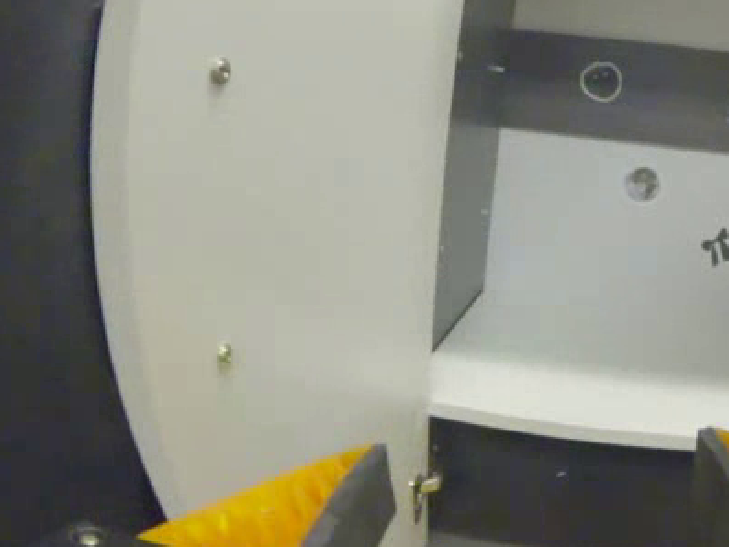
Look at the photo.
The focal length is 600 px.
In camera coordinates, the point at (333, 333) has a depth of 28 cm.
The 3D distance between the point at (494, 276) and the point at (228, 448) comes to 52 cm.
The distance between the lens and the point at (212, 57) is 16 cm.
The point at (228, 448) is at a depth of 21 cm.
